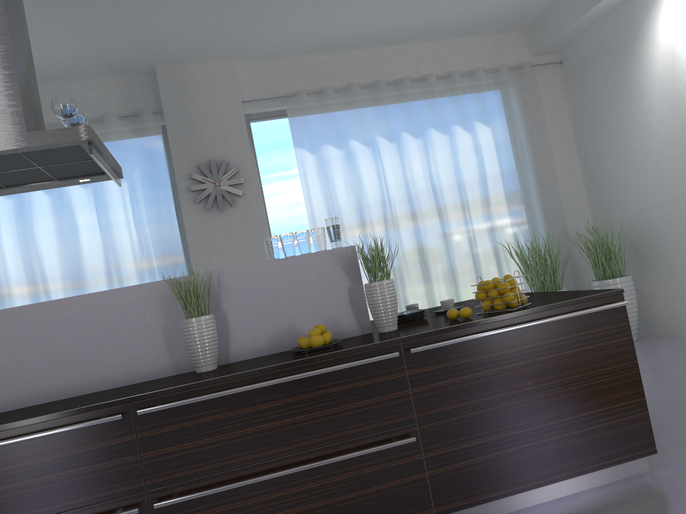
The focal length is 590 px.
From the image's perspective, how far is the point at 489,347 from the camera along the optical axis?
2.58 m

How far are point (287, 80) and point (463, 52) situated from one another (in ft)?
6.53

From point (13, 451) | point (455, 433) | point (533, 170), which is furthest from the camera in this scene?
point (533, 170)

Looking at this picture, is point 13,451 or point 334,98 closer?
point 13,451

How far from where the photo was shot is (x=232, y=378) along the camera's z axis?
7.73 ft

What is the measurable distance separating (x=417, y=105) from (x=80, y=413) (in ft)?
16.1

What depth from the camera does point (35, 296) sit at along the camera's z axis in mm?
5383

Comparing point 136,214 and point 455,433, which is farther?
point 136,214

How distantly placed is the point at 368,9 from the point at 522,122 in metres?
2.24

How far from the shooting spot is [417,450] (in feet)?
8.14

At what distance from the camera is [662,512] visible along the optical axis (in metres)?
2.33

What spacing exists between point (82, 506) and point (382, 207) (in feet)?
14.2

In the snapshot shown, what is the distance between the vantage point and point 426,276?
6.13 m

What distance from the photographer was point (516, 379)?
8.50ft

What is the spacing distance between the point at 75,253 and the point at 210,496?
3865mm

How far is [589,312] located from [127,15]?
4045 millimetres

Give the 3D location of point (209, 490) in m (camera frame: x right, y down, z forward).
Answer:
(-0.51, 0.89, 2.26)

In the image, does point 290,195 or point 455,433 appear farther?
point 290,195

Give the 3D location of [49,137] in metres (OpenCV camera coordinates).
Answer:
(-1.38, -0.56, 2.80)

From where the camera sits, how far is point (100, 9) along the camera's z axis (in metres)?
4.48

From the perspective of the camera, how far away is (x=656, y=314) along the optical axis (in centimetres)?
591

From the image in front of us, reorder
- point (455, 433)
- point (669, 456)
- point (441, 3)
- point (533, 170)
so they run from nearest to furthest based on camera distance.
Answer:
point (455, 433) → point (669, 456) → point (441, 3) → point (533, 170)

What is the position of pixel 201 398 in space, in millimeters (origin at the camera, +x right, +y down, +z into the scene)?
(-543, 543, 2278)
